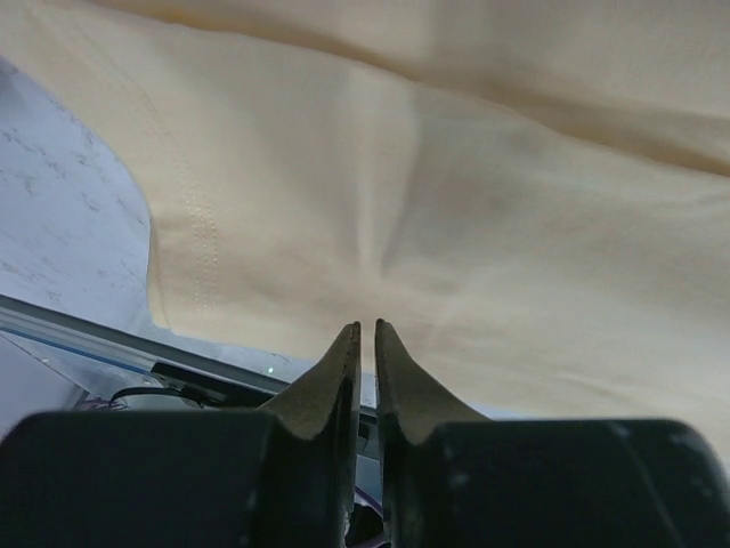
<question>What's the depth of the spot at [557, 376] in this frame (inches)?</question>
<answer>7.2 inches.</answer>
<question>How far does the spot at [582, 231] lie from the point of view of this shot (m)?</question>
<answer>0.121 metres.</answer>
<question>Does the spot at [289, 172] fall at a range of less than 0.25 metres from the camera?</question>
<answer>Yes.</answer>
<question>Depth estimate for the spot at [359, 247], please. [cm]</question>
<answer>14.8 centimetres.</answer>
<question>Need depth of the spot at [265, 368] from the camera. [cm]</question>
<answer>32.3 centimetres.</answer>
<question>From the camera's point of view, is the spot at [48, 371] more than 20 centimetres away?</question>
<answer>Yes.</answer>
